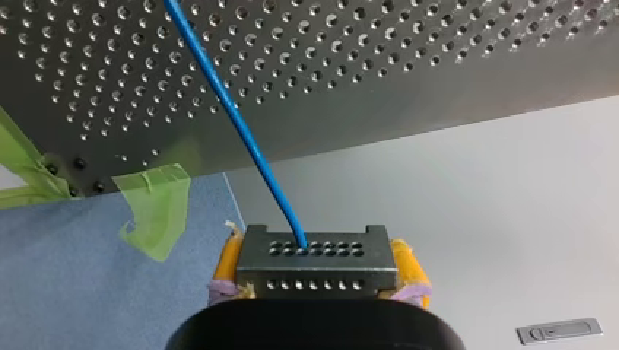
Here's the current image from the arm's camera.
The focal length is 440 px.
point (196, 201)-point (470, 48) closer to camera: point (470, 48)
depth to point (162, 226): 42 centimetres
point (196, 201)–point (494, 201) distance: 32 centimetres
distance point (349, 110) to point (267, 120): 7 centimetres
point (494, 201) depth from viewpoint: 46 centimetres
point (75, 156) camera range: 40 centimetres
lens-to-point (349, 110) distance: 37 centimetres
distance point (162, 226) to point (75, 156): 10 centimetres
